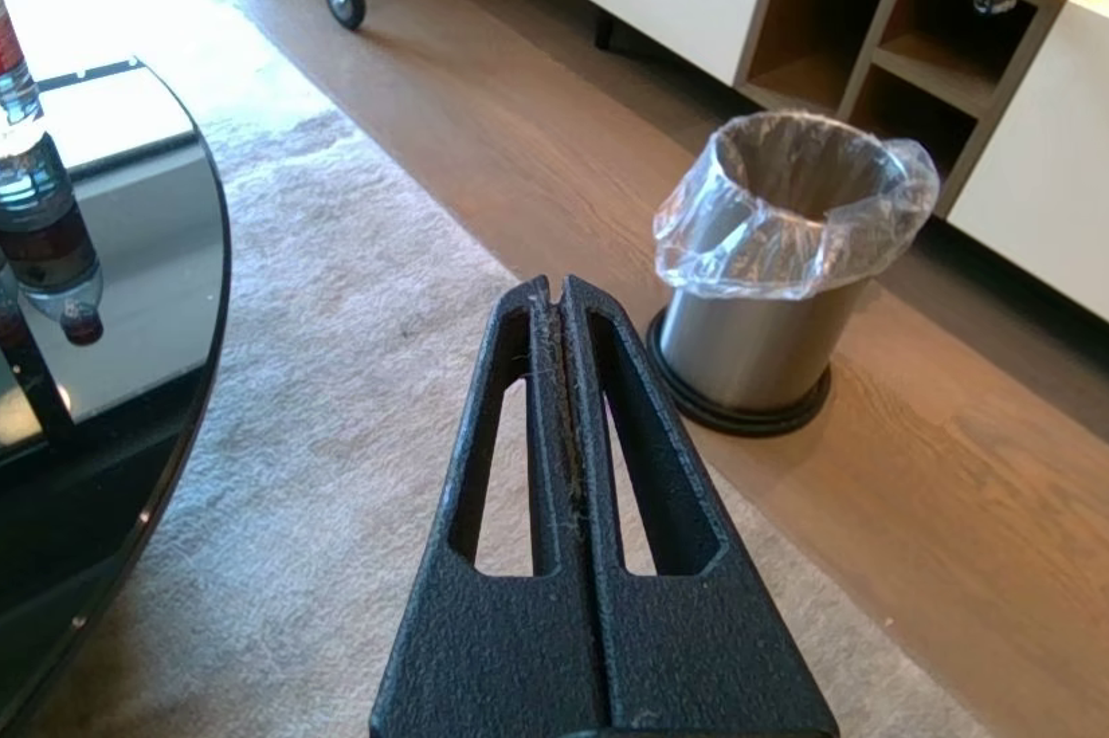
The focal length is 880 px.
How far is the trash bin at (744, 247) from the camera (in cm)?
91.7
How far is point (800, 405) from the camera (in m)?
1.05
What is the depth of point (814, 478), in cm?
100.6
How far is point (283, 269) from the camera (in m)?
1.20
